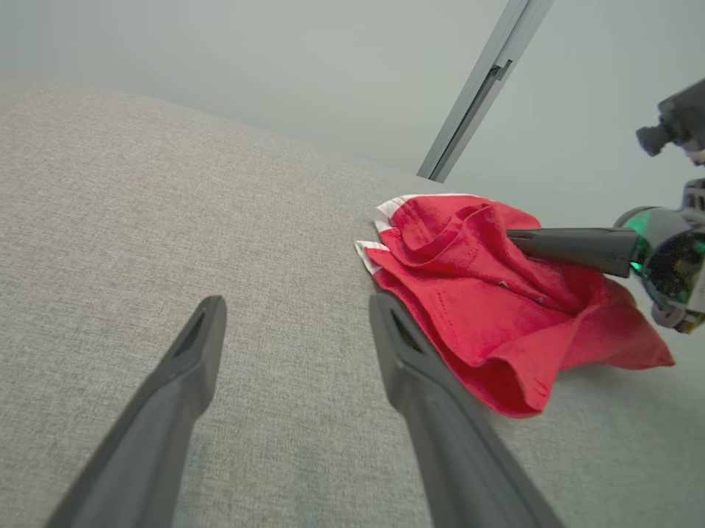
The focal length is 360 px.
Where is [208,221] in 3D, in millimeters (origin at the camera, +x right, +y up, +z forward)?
(-94, 28, 229)

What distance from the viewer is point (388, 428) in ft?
0.575

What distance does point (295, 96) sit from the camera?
0.638 metres

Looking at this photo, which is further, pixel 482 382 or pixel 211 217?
pixel 211 217

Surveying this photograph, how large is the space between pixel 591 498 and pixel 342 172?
299 millimetres

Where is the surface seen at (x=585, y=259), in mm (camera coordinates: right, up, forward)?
(138, 2, 234)

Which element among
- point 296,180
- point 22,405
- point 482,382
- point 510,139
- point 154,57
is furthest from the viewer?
point 510,139

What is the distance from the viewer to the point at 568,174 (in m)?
0.771

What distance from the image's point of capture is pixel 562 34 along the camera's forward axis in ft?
2.025

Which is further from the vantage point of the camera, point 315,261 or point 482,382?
point 315,261

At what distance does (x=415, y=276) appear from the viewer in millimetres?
236

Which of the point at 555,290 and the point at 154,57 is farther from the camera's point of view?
the point at 154,57

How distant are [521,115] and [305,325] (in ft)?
2.209

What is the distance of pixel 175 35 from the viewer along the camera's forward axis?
0.562m

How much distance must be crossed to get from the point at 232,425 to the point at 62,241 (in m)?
0.135

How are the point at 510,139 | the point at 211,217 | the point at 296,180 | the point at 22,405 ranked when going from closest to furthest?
the point at 22,405 < the point at 211,217 < the point at 296,180 < the point at 510,139

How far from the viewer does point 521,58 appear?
25.12 inches

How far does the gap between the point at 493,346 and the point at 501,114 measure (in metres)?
0.615

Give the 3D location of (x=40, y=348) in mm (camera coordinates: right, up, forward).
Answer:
(-131, -36, 137)

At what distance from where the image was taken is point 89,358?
0.142 m

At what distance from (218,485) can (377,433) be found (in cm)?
7.3

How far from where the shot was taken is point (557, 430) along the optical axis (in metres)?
0.213

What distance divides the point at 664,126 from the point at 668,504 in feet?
0.674
